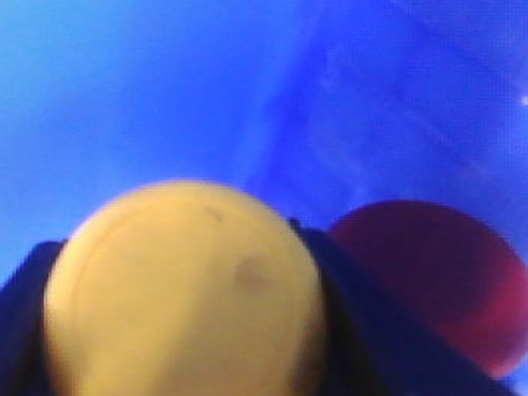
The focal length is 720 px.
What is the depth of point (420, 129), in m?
0.148
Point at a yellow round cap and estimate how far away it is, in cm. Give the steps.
Location: (187, 332)
Opposite edges: (44, 320), (324, 320)
Span in the image = 324 − 44 = 280 px
Real span ≈ 3.5 cm
Distance = focal length × real span / span in the image = 720 × 3.5 / 280 = 9.0 cm
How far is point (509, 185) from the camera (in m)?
0.136
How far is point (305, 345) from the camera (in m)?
0.088
